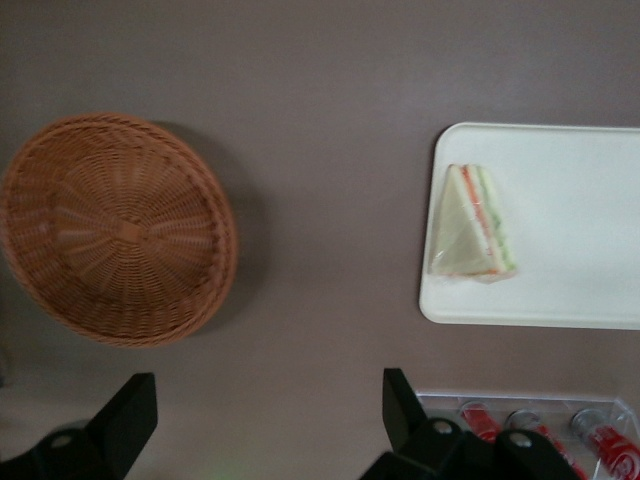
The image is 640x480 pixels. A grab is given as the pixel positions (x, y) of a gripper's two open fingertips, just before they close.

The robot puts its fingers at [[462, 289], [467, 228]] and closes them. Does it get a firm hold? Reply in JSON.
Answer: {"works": false, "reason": "slips"}

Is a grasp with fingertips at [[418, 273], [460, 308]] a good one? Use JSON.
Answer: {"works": false, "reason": "misses"}

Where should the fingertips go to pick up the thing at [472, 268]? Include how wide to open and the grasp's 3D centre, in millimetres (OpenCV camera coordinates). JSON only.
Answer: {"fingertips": [[463, 277], [509, 241]], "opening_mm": 69, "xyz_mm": [200, 18, 473]}

